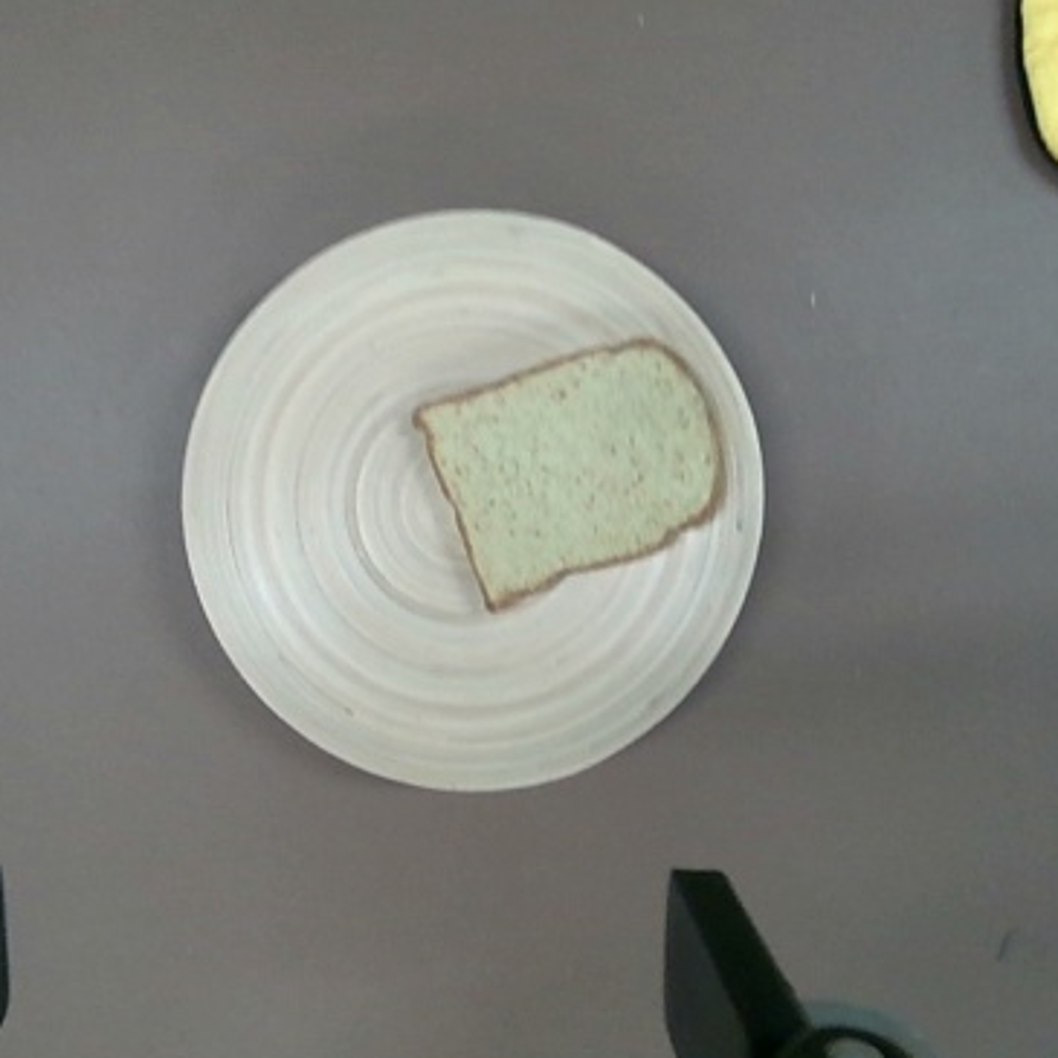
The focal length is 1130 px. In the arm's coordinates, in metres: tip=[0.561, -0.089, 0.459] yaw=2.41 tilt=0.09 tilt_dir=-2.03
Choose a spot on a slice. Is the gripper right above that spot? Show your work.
Slice: at (575, 462)
Going straight down, the gripper lands at: (409, 620)
Offset right in the image ≈ 0.088 m
Offset up in the image ≈ 0.084 m
Image right, in the arm's axes = (cos(yaw), sin(yaw)) = (cos(2.41), sin(2.41)) = (-0.744, 0.668)
Image up, in the arm's axes = (-sin(yaw), cos(yaw)) = (-0.668, -0.744)
Move = offset right · image right + offset up · image up = 0.088 · (-0.744, 0.668) + 0.084 · (-0.668, -0.744) = (-0.122, -0.004) m
New position = tip + move = (0.561, -0.089) + (-0.122, -0.004) = (0.439, -0.093) m
Distance to move = √((-0.122)² + (-0.004)²) = 0.122 m
Lined up (within 0.02 m)? 0.122 ≥ 0.02, so no
